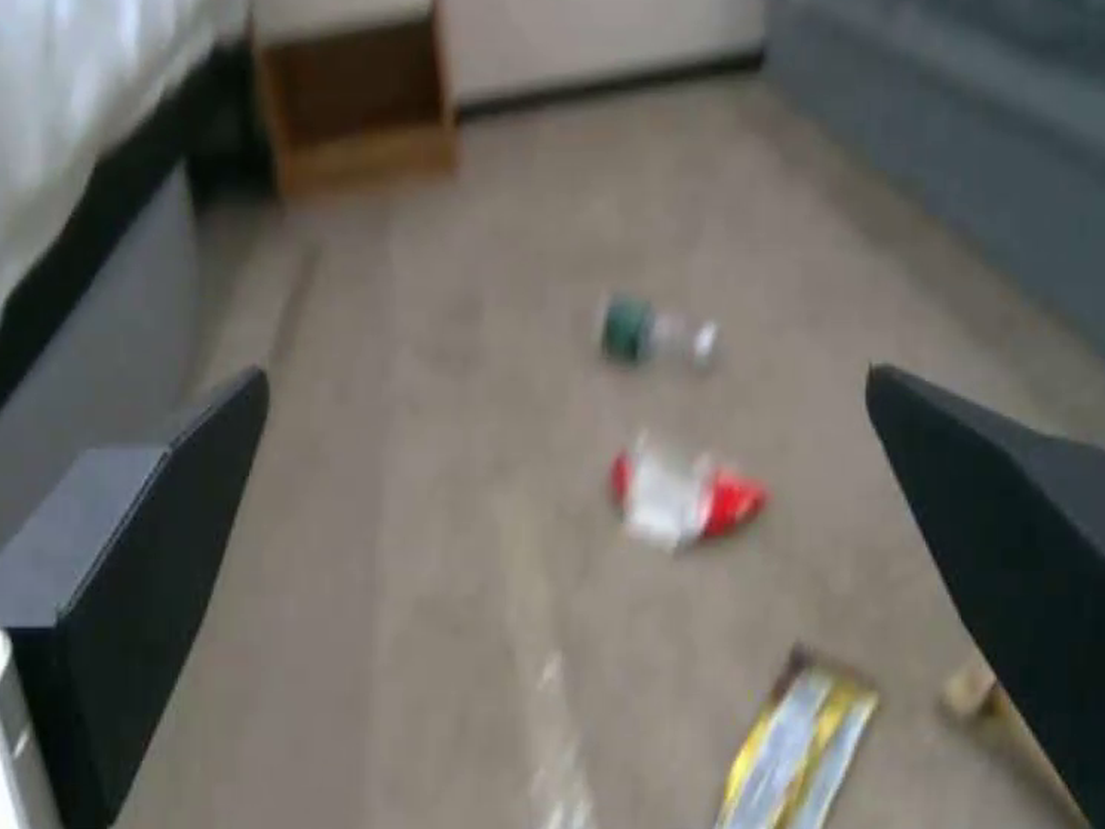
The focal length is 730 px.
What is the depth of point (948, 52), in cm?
106.3
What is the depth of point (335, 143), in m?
1.663
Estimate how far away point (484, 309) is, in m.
1.166
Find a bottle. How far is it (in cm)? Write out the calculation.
Position in the image: (640, 334)
Edges: (603, 323), (714, 355)
Size in pixels = √((714 − 603)² + (355 − 323)²) = 116 px
True size ≈ 14.9 cm
Distance = focal length × true size ÷ size in pixels = 730 × 14.9 ÷ 116 = 93.8 cm
